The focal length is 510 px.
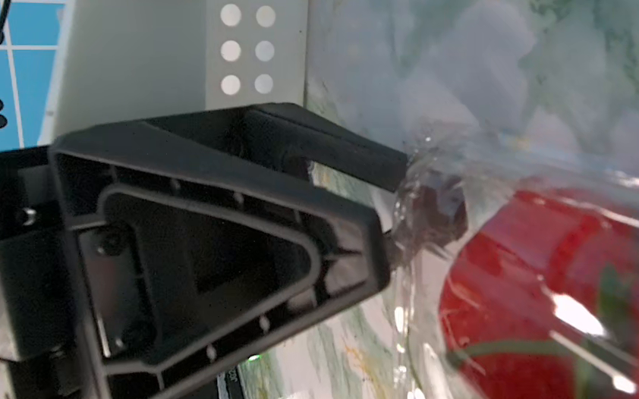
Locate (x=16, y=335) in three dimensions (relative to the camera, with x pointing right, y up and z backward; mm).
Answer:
(-70, -29, -130)

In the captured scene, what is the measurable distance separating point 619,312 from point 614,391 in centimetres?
1.1

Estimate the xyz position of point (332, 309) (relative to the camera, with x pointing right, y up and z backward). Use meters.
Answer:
(0.004, -0.020, -0.104)

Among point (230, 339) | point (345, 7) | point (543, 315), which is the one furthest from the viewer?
point (345, 7)

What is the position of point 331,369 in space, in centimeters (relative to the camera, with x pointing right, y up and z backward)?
(0.8, -7.8, -26.1)

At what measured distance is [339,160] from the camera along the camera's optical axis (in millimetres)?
140

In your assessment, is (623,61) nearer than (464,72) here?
Yes

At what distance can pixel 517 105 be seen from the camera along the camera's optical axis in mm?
120

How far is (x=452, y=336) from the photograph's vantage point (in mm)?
104

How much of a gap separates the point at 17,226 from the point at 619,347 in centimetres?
13.2

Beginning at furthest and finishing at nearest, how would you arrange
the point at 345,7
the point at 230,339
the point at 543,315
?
the point at 345,7 > the point at 230,339 > the point at 543,315

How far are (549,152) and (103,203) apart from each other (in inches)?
4.01

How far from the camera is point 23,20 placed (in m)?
0.543

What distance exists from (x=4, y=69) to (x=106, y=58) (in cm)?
51.5

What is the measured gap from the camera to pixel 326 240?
101 mm

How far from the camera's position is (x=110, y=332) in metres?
0.126

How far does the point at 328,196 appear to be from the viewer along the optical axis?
9.9 centimetres

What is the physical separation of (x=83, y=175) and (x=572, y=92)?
0.111 m

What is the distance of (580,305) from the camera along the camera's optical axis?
81mm

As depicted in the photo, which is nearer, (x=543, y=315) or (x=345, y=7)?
(x=543, y=315)

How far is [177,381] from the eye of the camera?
12.2 cm

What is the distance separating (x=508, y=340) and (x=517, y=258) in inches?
0.55
